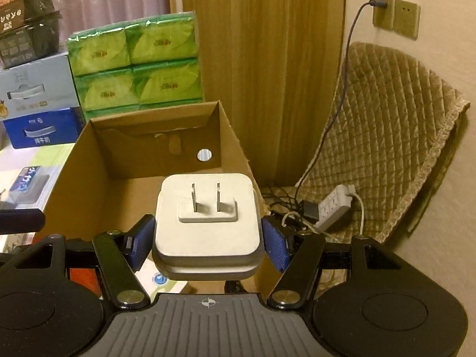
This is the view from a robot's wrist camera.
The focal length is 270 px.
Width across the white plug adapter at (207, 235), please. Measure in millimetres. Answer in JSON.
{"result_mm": 49}
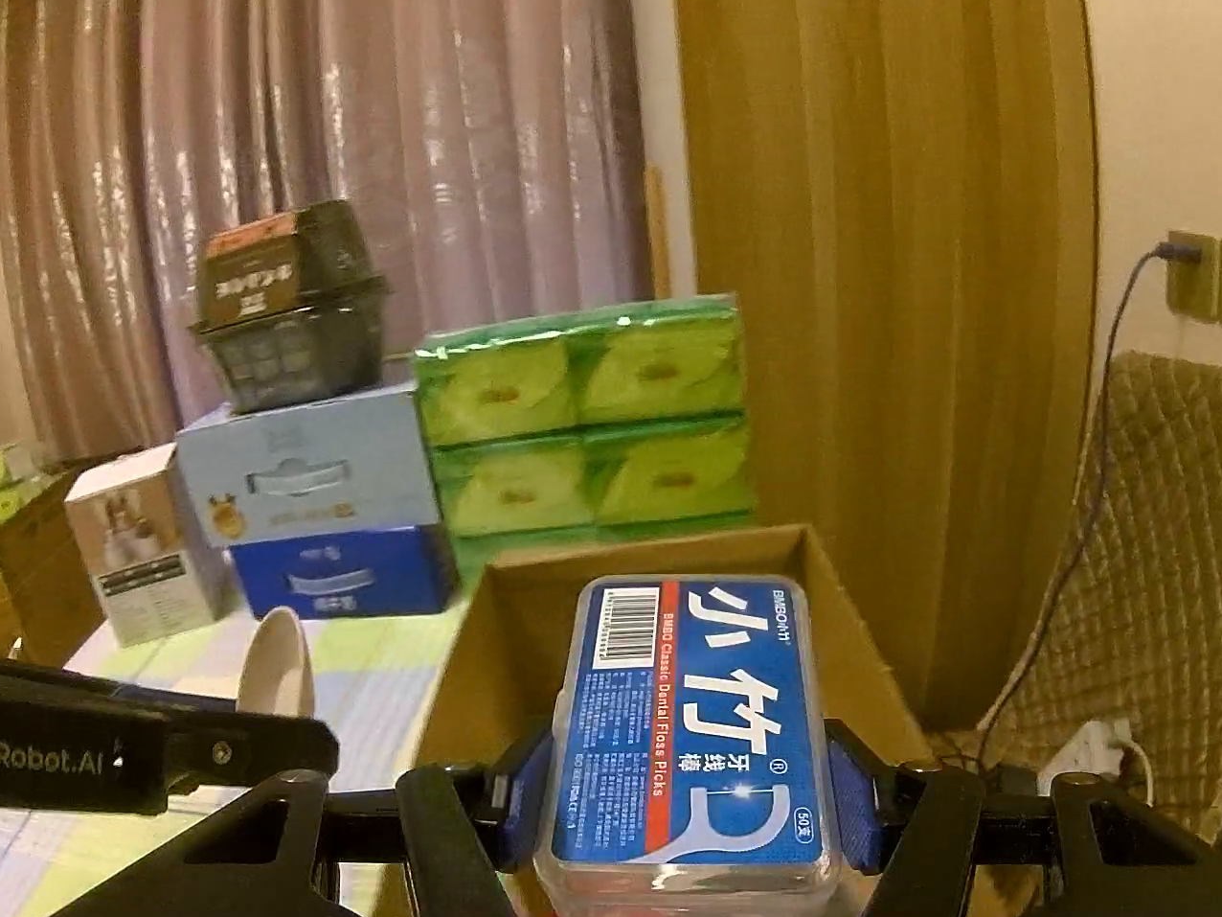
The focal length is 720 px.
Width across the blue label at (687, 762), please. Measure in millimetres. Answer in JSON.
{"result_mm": 41}
